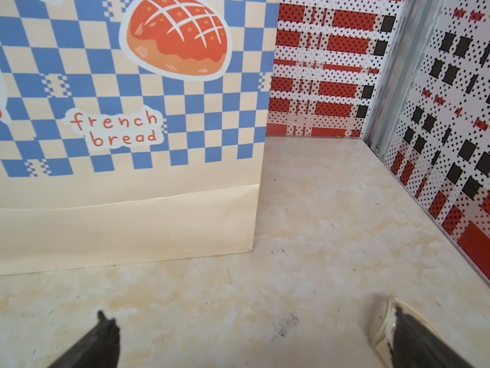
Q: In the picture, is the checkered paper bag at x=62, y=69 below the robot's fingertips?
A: No.
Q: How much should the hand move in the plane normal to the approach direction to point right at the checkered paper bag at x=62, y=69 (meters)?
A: The alignment correction needed for the checkered paper bag at x=62, y=69 in the gripper's own frame is 0.098 meters left and 0.071 meters up.
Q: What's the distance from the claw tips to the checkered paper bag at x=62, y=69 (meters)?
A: The fingertips are 0.153 meters from the checkered paper bag at x=62, y=69.
